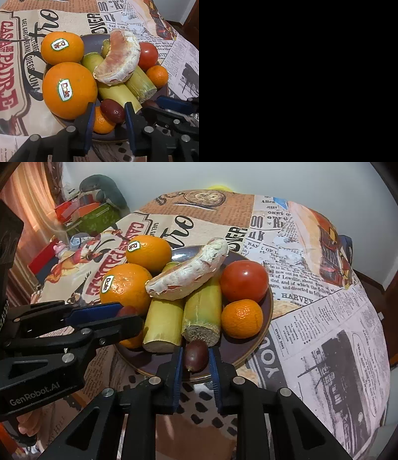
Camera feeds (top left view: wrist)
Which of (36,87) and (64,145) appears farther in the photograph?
(36,87)

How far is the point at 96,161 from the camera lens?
12.4 cm

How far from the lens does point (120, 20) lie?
1.095ft

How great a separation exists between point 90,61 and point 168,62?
0.603ft

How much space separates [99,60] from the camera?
17.0cm

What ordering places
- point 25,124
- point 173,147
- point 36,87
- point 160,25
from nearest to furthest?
point 173,147 < point 25,124 < point 36,87 < point 160,25

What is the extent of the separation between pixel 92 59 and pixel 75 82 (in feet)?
0.20

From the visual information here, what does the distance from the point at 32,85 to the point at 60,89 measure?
3.30 inches

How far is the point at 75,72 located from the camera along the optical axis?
0.419 ft

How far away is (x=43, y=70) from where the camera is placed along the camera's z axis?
18.8 centimetres

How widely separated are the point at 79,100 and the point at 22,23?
0.29 meters

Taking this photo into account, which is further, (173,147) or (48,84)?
(48,84)

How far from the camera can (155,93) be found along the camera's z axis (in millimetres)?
180

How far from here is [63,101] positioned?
0.373ft

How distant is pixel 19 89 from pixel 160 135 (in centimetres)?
18.7

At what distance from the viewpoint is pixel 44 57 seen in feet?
0.49

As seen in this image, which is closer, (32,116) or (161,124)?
(161,124)

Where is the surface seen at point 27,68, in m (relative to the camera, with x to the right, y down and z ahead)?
(-0.124, -0.019, 0.183)

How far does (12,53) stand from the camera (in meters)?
0.20

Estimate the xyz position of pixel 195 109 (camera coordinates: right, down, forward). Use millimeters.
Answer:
(113, 37, 112)

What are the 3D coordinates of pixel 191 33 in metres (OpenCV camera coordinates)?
(1.530, -0.787, 1.519)

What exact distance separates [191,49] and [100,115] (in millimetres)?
350

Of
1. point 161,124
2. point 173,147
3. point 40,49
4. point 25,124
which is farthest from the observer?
point 40,49
